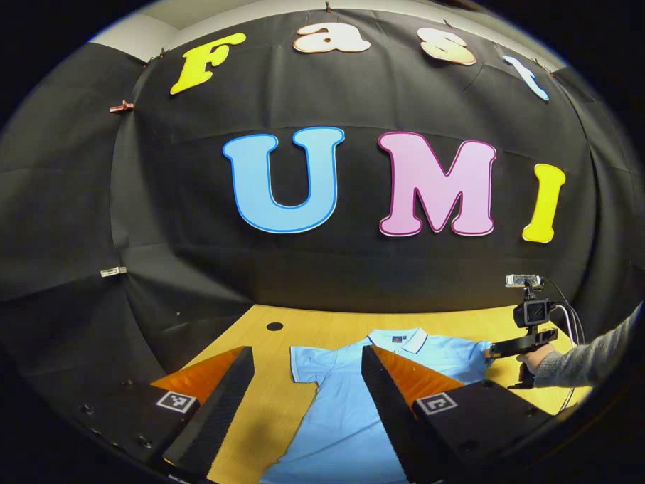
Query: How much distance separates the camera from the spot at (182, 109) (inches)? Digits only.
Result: 21.3
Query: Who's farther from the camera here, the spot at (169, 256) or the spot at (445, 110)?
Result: spot at (169, 256)
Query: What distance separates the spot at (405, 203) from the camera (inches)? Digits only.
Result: 22.0
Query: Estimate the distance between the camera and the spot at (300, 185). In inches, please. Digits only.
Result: 22.8
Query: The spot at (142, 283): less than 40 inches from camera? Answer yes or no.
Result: Yes
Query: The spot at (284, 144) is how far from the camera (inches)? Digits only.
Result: 22.0
